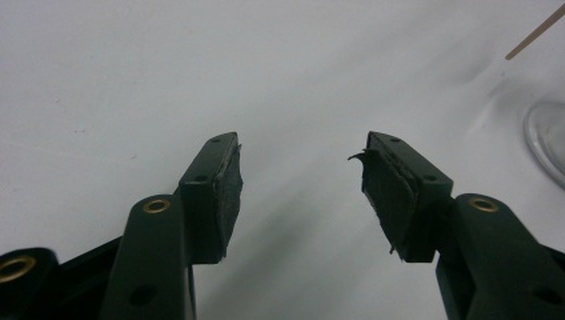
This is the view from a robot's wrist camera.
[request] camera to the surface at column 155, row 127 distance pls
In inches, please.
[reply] ~6.0 in
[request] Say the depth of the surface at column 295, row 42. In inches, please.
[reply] ~7.7 in
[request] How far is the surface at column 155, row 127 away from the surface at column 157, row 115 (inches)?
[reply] ~0.3 in
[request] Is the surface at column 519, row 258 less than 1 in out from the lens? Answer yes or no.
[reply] No
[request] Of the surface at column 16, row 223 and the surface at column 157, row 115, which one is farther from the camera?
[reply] The surface at column 157, row 115
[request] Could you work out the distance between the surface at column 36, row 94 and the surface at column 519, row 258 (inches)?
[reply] ~8.2 in
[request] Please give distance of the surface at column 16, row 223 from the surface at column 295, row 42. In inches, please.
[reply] ~7.0 in
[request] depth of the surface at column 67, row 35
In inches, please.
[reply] ~6.9 in
